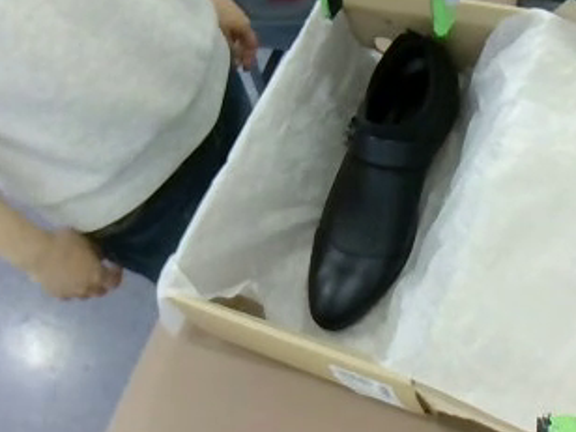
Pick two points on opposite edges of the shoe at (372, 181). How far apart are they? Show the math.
Physical size: about 7.3 cm
Opposite edges: (339, 170), (419, 197)
Size in pixels = sqrt((419 - 339)^2 + (197 - 170)^2) = 84 px
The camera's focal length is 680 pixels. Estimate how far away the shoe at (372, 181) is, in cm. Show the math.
Depth = focal length * physical size / size in pixels = 680 * 7.3 / 84 = 59.1 cm
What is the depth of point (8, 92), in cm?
56.9
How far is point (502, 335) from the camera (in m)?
0.446
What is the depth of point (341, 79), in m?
0.655
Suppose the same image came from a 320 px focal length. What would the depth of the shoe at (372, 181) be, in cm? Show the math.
Depth = focal length * physical size / size in pixels = 320 * 7.3 / 84 = 27.8 cm
